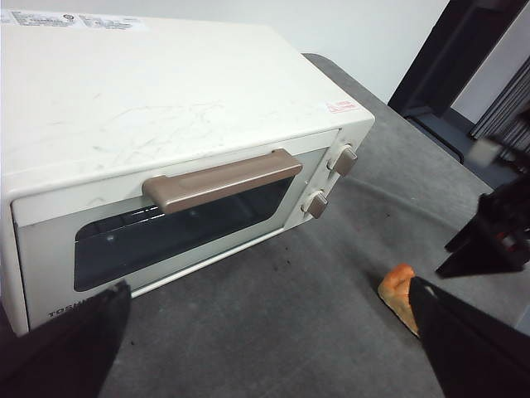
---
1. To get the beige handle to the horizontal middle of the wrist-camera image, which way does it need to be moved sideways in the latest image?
Right.
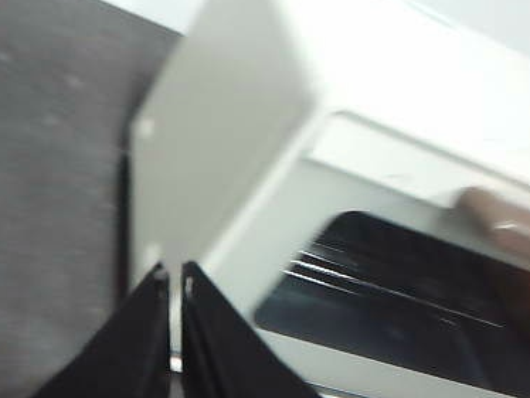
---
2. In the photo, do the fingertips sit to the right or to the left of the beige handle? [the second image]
Left.
